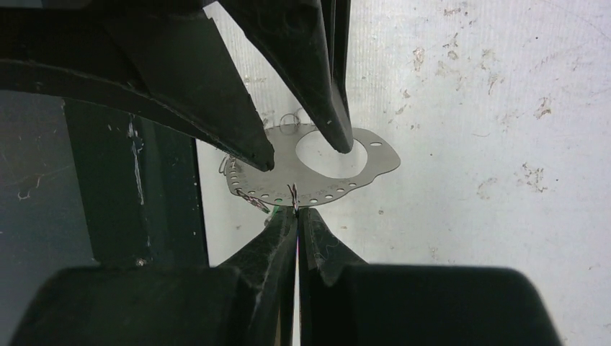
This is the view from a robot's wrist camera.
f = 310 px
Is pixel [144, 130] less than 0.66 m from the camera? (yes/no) Yes
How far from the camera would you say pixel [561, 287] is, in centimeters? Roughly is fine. 35 cm
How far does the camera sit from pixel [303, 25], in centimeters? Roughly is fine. 8 cm
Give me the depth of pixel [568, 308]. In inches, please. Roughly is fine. 14 in
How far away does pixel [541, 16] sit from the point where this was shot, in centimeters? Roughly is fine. 29 cm
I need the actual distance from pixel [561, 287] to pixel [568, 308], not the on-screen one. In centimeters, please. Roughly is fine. 3 cm
